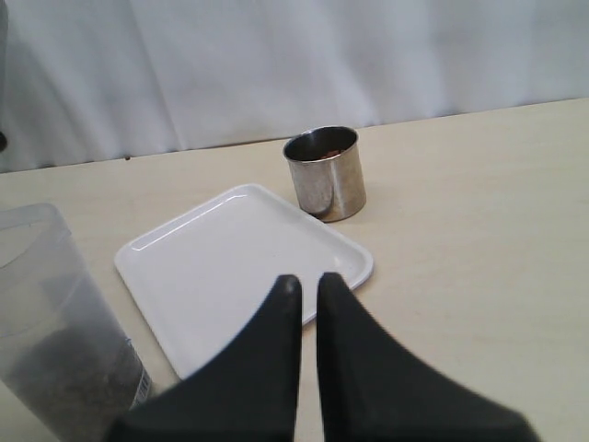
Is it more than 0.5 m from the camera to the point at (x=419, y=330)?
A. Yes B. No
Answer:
B. No
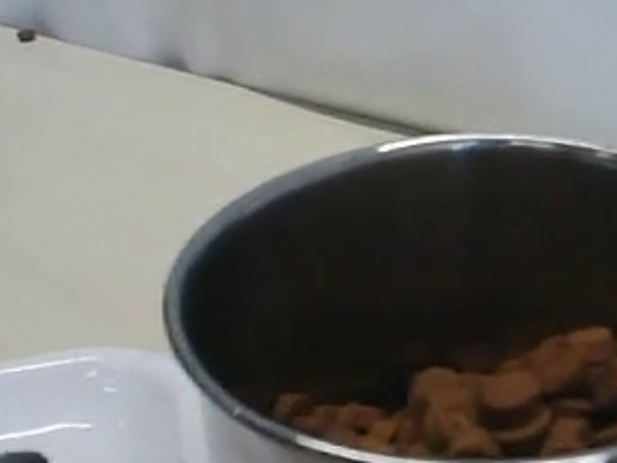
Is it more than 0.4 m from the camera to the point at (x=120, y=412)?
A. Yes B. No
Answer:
B. No
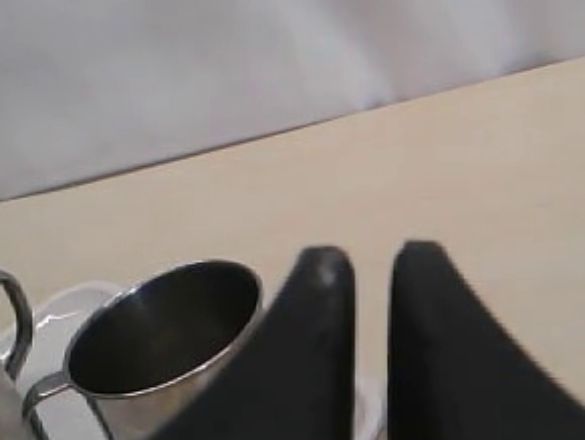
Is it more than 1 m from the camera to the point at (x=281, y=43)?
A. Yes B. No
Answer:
B. No
